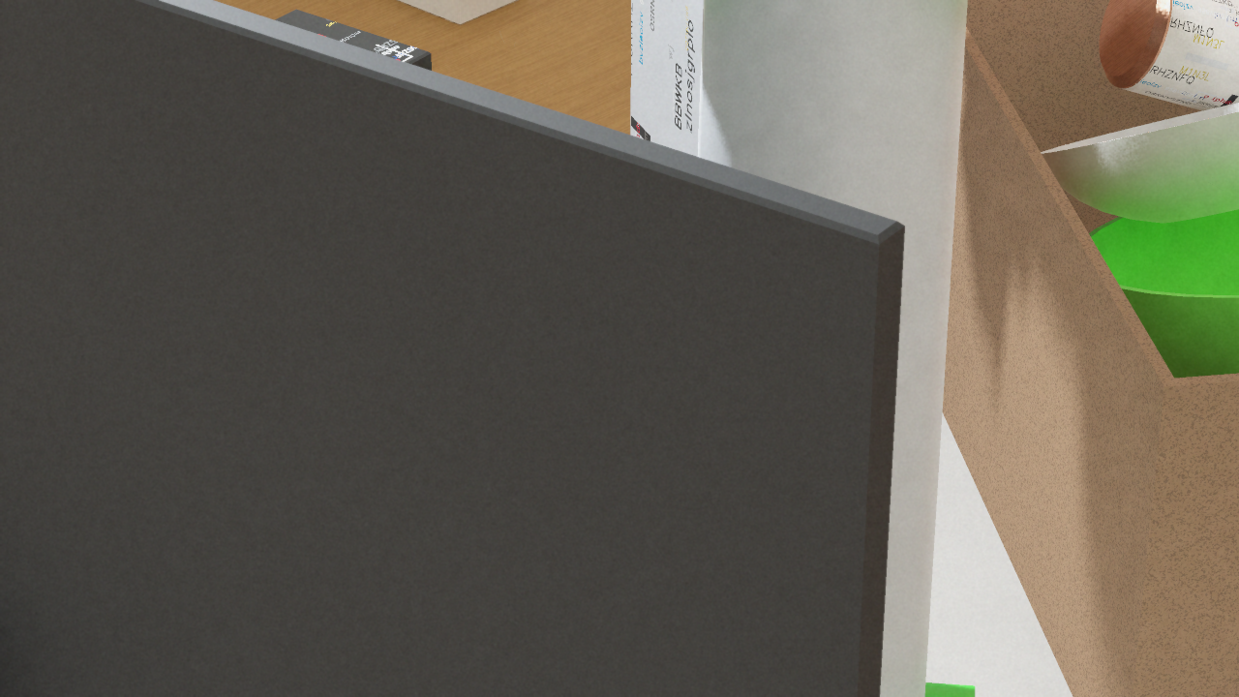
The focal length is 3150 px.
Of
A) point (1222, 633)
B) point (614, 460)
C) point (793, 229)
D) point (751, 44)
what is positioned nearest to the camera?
point (793, 229)

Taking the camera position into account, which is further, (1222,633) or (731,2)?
(1222,633)

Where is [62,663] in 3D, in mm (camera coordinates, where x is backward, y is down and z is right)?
(-698, 70, -124)

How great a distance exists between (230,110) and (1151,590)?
54.9cm

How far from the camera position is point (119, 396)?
2.118ft

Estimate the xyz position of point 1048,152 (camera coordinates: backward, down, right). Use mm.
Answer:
(-1233, -77, 168)

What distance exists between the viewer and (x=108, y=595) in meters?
0.677

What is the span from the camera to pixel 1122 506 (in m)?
1.077

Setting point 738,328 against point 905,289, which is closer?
point 738,328

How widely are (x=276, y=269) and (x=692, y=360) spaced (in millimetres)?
97

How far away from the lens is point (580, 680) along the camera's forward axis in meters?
0.597

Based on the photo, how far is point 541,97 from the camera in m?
3.249

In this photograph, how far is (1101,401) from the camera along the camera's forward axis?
1.094 m

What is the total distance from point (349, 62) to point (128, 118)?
0.205ft

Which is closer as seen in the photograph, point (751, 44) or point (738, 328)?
point (738, 328)

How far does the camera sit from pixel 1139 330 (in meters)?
1.051

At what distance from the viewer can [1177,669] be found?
107.9 cm

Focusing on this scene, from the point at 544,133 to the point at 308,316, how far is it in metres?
0.079

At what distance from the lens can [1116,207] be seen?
4.018ft

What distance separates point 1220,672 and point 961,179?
0.880 feet

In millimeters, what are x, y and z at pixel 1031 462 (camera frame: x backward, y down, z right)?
(-1193, 43, 156)

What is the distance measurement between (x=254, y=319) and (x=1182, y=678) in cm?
55.3

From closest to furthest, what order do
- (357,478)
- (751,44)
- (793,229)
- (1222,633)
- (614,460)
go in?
1. (793,229)
2. (614,460)
3. (357,478)
4. (751,44)
5. (1222,633)
